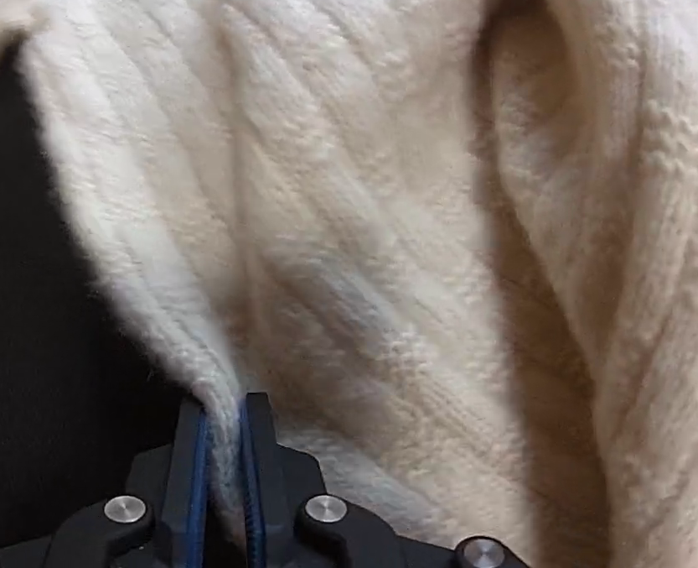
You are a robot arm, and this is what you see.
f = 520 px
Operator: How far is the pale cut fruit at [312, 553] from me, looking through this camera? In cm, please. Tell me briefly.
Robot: The camera can't see the pale cut fruit from here.
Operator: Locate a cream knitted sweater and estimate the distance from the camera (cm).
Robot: [401, 154], 13.2 centimeters
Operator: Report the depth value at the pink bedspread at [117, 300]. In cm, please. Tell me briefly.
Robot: I'd need a view that shows the pink bedspread, and this one doesn't.
